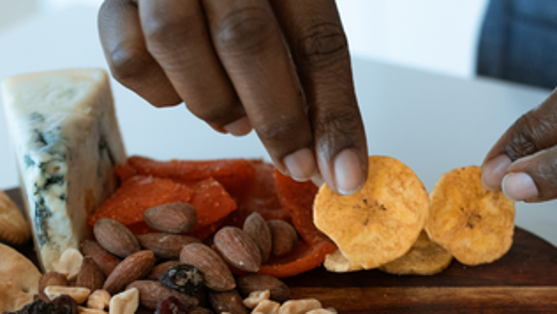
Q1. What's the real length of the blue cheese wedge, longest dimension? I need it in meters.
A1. Approximately 0.082 m

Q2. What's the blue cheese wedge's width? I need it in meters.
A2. Approximately 0.046 m

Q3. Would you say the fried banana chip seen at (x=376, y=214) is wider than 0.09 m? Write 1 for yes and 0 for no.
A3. 0

